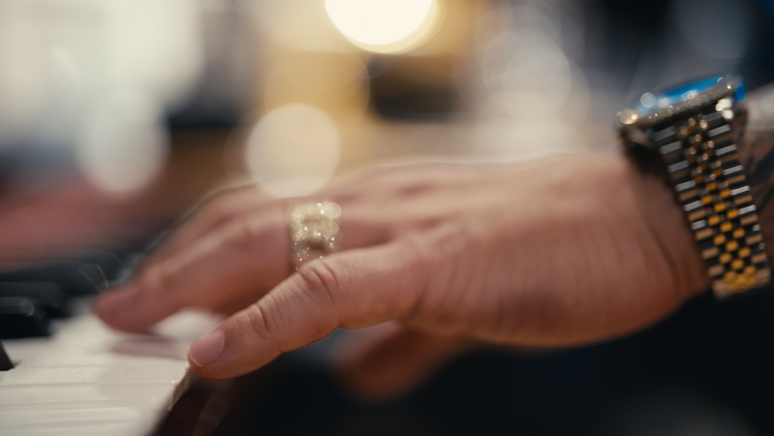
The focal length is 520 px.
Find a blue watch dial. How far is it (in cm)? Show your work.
Position in the image: (680, 98)
Edge pixels: (618, 116), (742, 80)
Apparent size = √((742 - 618)² + (116 - 80)²) = 129 px
Actual size ≈ 3.7 cm
Depth = focal length · actual size / apparent size = 520 · 3.7 / 129 = 14.9 cm
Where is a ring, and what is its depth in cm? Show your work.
Position in the image: (314, 231)
Edge pixels: (296, 270), (324, 201)
Apparent size = √((324 - 296)² + (270 - 201)²) = 74 px
Actual size ≈ 2.4 cm
Depth = focal length · actual size / apparent size = 520 · 2.4 / 74 = 16.9 cm
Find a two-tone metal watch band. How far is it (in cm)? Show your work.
Position in the image: (716, 198)
Edge pixels: (688, 115), (747, 290)
Apparent size = √((747 - 688)² + (290 - 115)²) = 185 px
Actual size ≈ 5.1 cm
Depth = focal length · actual size / apparent size = 520 · 5.1 / 185 = 14.3 cm
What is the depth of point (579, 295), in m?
0.149
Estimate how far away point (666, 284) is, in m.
0.151
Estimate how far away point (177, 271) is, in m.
0.162
